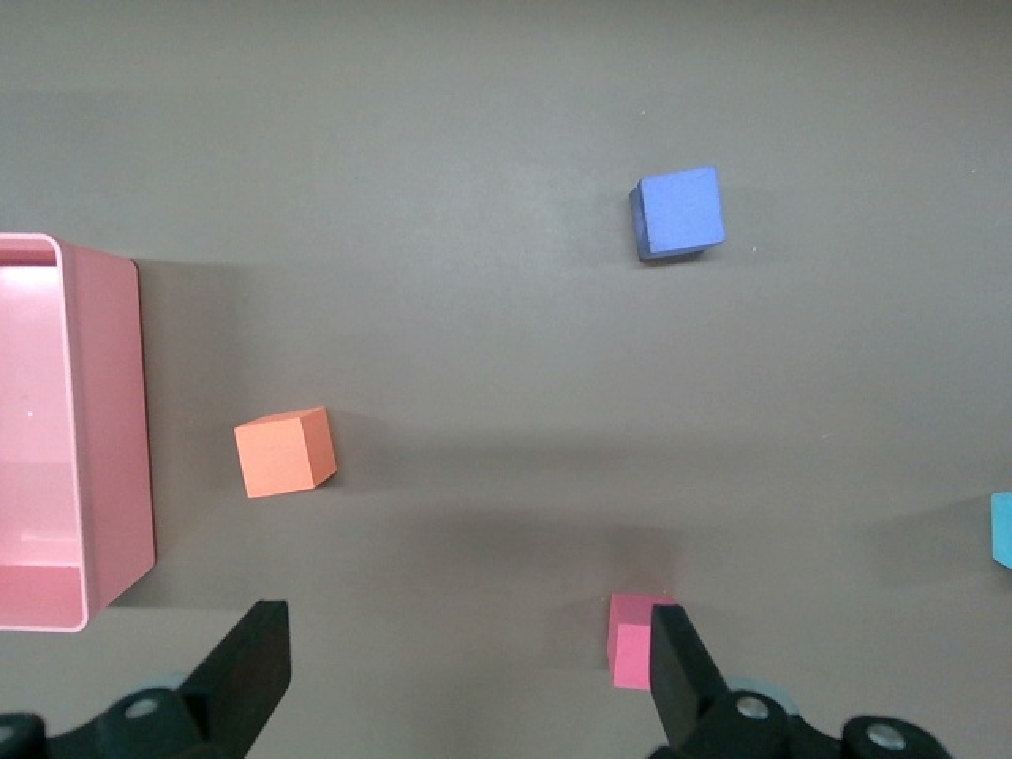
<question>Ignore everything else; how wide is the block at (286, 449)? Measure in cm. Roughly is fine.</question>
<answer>8</answer>
